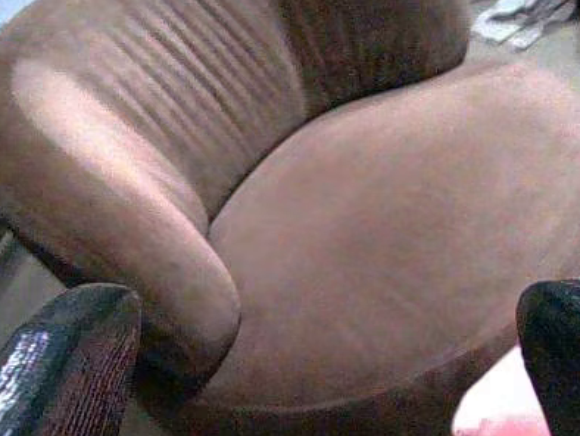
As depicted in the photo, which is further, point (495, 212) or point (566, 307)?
point (495, 212)

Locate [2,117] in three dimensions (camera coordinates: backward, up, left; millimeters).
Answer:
(-720, 120, 344)

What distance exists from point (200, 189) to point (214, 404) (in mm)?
353

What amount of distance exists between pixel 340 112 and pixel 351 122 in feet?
0.232

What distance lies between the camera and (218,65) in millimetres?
995

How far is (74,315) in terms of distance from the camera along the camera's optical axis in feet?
0.260

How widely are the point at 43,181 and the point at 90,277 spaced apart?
4.59 inches

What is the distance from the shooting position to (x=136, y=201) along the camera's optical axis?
67.7 centimetres

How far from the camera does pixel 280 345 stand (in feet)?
2.273

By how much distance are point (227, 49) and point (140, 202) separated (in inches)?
16.68

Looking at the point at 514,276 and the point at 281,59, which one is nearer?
the point at 514,276

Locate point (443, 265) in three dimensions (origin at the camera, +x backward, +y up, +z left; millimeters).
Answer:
(-687, -55, -174)

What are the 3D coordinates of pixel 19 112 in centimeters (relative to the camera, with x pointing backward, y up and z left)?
(-72.5, 12.6, 32.5)

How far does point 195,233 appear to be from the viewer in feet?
2.444

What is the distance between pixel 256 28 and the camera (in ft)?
3.418

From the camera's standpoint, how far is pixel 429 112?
94.0 cm

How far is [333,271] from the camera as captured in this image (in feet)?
2.406

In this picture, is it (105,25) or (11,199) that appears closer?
(11,199)

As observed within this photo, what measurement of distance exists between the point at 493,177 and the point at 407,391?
11.90 inches

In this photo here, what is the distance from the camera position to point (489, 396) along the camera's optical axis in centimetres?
57.9

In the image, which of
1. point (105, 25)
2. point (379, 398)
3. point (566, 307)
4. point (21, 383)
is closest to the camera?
point (21, 383)

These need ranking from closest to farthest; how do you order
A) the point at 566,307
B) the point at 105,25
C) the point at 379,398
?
1. the point at 566,307
2. the point at 379,398
3. the point at 105,25

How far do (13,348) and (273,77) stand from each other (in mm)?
1021
